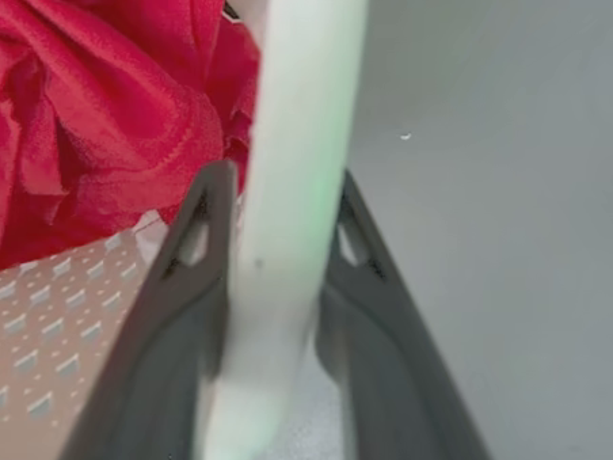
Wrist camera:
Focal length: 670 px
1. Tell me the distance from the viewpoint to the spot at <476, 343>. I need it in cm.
28.6 cm
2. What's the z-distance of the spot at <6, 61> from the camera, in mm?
189 mm
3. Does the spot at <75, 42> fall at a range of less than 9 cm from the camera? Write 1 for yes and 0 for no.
0
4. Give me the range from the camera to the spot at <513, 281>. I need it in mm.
274 mm
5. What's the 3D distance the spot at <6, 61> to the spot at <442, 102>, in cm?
15.2 cm
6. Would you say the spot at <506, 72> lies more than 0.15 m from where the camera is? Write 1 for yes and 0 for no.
1
